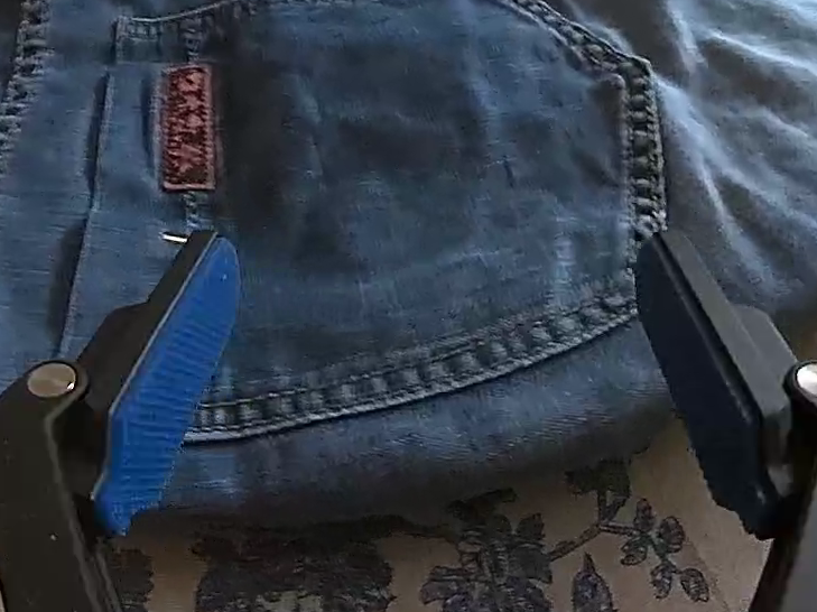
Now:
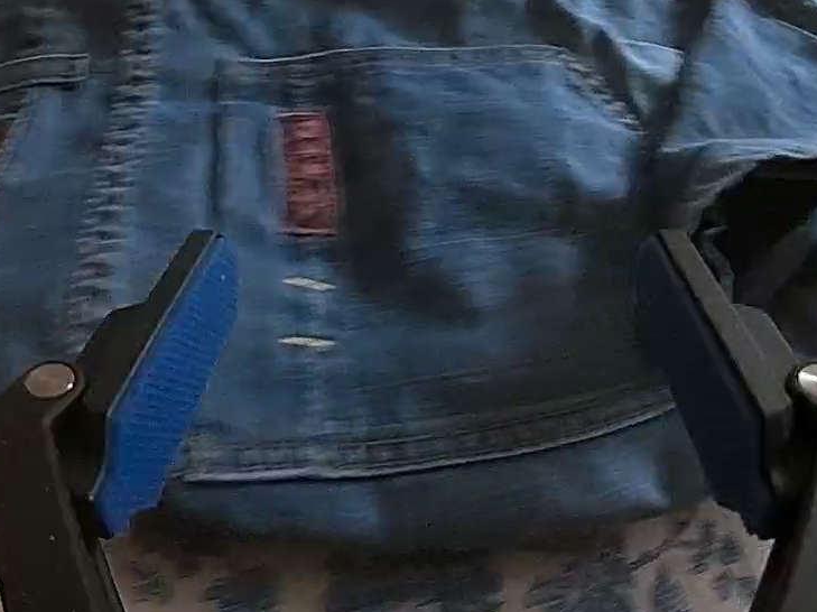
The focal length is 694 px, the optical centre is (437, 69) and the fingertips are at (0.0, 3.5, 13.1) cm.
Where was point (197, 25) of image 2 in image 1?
out of view
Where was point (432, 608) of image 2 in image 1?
[337, 583]
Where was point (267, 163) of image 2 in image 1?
[149, 120]
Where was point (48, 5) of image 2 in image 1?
out of view
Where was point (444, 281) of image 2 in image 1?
[325, 228]
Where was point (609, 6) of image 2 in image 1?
out of view
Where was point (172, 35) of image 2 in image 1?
[67, 2]
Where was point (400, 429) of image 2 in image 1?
[268, 385]
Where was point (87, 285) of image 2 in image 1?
out of view
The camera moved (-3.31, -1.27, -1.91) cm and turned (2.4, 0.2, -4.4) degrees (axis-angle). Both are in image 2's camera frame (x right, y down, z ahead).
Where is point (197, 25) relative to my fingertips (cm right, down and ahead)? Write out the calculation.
Same point in image 1: out of view, so can't triangulate
Depth ≈ 24.1 cm
Right of the camera ≈ -8.7 cm
Down from the camera ≈ -1.6 cm
Offset = (right, down, depth) − fingertips = (-8.7, -1.6, 24.1) − (0.0, 3.5, 13.1) = (-8.7, -5.1, 11.0) cm
If I closed now, would that point be between the fingertips? no
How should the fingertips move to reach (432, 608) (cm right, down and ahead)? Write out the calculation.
Same point in image 1: (337, 583)
Lens distortion: too large to triangulate
Depth ≈ 12.9 cm
Right of the camera ≈ -0.1 cm
Down from the camera ≈ 12.9 cm
Offset = (right, down, depth) − fingertips = (-0.1, 12.9, 12.9) − (0.0, 3.5, 13.1) = (-0.1, 9.4, -0.2) cm
If I closed now, would that point be between the fingertips? no
